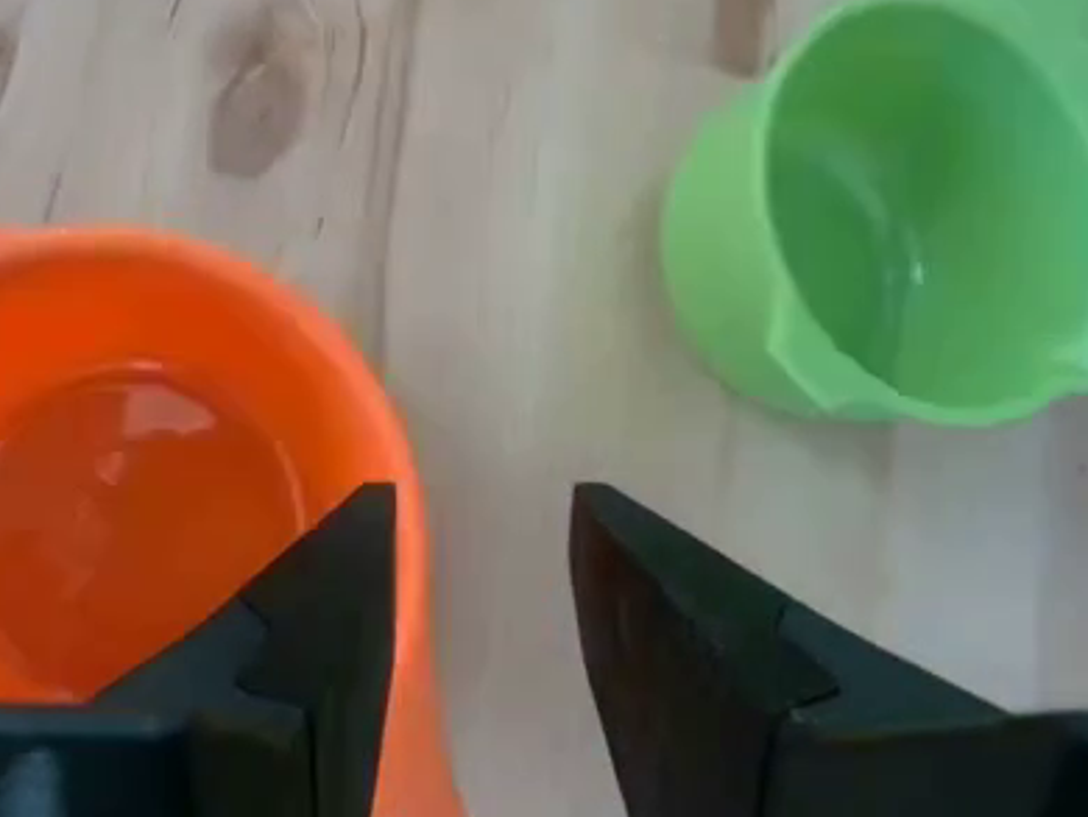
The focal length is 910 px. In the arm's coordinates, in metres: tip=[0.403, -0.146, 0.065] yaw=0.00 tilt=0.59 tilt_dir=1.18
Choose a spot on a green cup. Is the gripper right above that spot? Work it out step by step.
Green cup: at (894, 221)
Where the gripper would land: (377, 534)
Gap right in the image ~ 0.121 m
Gap up in the image ~ 0.072 m
Image right, in the arm's axes = (cos(yaw), sin(yaw)) = (cos(0.00), sin(0.00)) = (1.000, 0.000)
Image up, in the arm's axes = (-sin(yaw), cos(yaw)) = (0.000, 1.000)
Move = gap right * image right + gap up * image up = 0.121 * (1.000, 0.000) + 0.072 * (0.000, 1.000) = (0.121, 0.072) m
Target = tip + move = (0.403, -0.146) + (0.121, 0.072) = (0.524, -0.074) m
Length of the move = sqrt(0.121**2 + 0.072**2) = 0.141 m
Lined up (within 0.02 m)? 0.141 >= 0.02, so no
